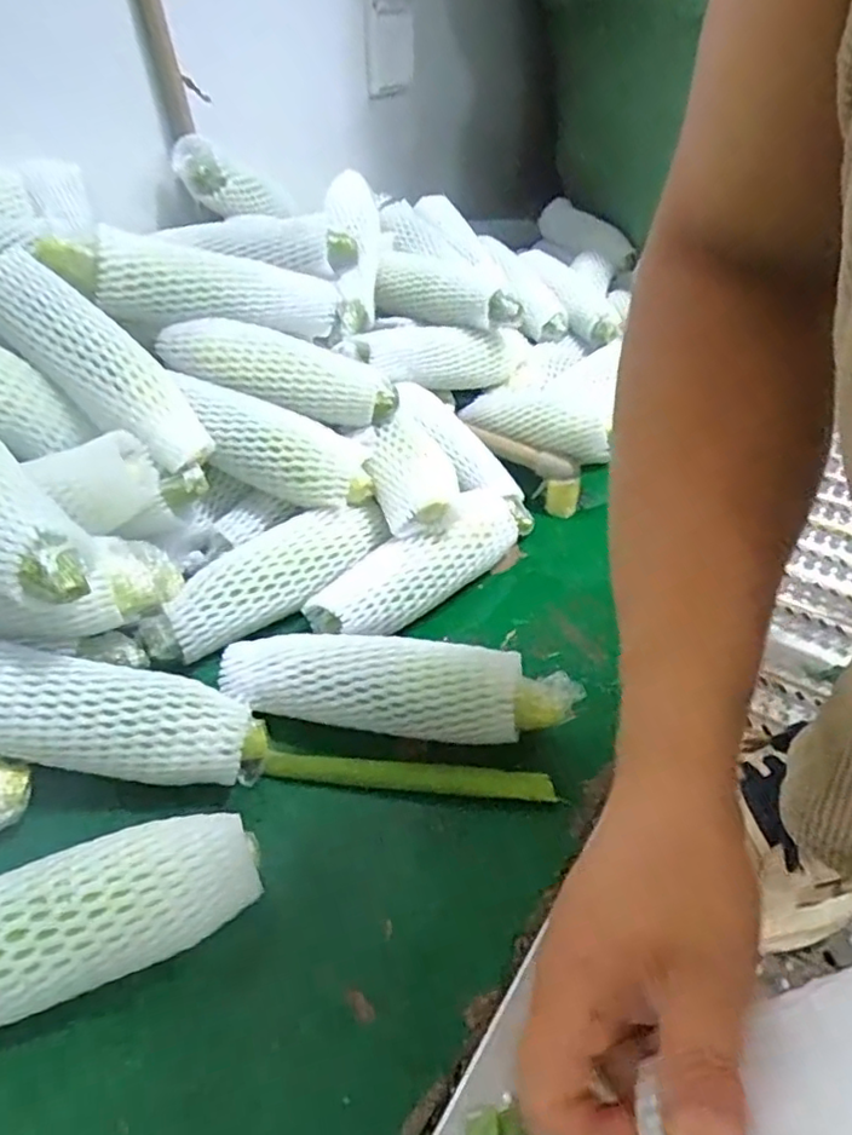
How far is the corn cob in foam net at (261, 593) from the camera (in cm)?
58.3
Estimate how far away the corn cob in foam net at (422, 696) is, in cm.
51.1
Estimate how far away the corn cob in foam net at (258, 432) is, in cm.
61.9
